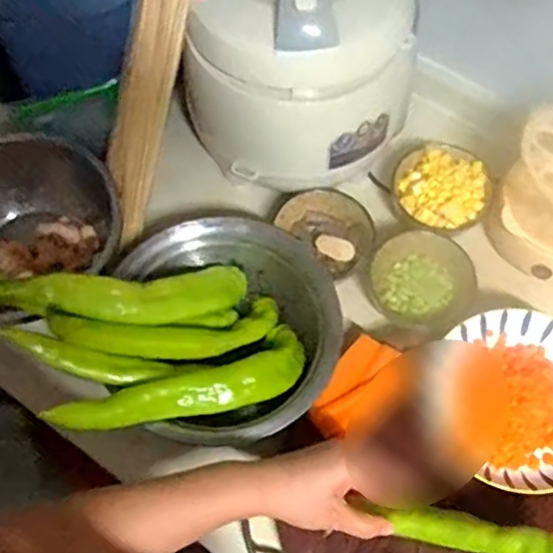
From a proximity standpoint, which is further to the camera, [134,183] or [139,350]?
[134,183]

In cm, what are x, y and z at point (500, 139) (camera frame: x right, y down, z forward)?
(24.6, -14.6, 72.7)

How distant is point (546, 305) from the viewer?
0.711m

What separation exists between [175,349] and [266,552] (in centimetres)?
21.4

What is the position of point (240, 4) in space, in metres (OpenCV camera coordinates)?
(-0.031, -0.236, 0.615)

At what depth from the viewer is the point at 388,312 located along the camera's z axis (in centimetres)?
68.9

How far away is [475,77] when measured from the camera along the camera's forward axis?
2.328 ft

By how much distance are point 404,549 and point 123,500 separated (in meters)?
0.262

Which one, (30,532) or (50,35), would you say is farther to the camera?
(50,35)

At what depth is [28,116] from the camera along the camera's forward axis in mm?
729

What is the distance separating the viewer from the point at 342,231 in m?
0.722

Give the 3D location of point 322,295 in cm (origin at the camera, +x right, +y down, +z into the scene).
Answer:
(4.5, 2.1, 62.0)

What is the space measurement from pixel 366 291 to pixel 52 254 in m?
0.353

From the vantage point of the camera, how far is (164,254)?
26.15 inches

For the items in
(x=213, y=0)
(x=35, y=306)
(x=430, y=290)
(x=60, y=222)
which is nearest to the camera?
(x=35, y=306)

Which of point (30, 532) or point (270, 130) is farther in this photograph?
point (270, 130)

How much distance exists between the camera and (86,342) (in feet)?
1.895

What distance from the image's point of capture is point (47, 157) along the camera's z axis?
0.735 m

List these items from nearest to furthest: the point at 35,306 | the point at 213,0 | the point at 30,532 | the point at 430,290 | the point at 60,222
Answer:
the point at 30,532, the point at 35,306, the point at 213,0, the point at 430,290, the point at 60,222

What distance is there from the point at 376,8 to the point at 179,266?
0.988ft

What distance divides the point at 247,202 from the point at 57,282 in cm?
31.8

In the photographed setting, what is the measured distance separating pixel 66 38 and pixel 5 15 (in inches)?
2.18

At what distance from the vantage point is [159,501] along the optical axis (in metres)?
0.447
